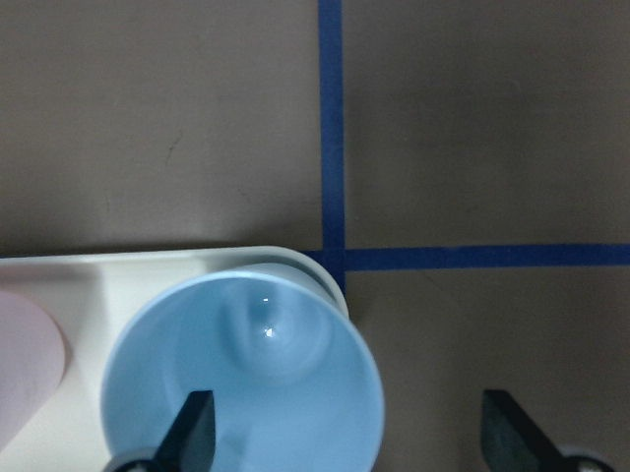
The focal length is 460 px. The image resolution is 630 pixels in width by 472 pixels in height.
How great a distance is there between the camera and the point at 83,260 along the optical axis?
196 millimetres

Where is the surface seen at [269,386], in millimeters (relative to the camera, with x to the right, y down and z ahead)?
(-21, 65, 199)

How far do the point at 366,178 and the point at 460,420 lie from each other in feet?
0.394

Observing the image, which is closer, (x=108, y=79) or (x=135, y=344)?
(x=135, y=344)

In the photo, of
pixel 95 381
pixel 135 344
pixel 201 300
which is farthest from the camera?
pixel 95 381

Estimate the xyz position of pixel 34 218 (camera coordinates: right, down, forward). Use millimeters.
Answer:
(-125, -8, 202)

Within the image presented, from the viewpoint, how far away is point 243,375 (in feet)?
0.665

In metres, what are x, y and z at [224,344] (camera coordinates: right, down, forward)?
(-0.041, 0.048, 0.203)

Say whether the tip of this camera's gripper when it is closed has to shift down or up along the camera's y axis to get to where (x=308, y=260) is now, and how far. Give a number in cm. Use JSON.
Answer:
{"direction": "up", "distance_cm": 4.8}

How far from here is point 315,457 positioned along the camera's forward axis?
0.485ft

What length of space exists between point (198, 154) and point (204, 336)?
7.8cm

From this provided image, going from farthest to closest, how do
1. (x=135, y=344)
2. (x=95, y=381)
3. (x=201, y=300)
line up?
(x=95, y=381)
(x=201, y=300)
(x=135, y=344)

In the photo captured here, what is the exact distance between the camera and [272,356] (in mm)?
205

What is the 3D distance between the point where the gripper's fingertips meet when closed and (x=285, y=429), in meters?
0.030

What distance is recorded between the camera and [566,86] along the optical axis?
195 mm

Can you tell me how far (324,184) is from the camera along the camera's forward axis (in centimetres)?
20.0

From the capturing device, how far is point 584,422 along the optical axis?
211 millimetres

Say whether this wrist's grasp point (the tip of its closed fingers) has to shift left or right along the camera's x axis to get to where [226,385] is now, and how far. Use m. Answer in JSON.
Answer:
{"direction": "left", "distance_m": 0.050}

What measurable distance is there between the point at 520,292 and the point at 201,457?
0.492ft

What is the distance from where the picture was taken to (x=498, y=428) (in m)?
0.134

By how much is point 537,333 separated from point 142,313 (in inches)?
6.67

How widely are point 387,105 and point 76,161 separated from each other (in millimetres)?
137

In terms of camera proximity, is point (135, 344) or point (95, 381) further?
point (95, 381)

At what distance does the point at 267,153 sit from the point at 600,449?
207 millimetres

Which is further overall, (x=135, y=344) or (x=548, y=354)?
(x=548, y=354)

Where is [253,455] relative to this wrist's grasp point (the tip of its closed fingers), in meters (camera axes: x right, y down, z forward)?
(-0.035, 0.018, -0.002)

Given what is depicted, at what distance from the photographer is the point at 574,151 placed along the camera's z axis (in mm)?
198
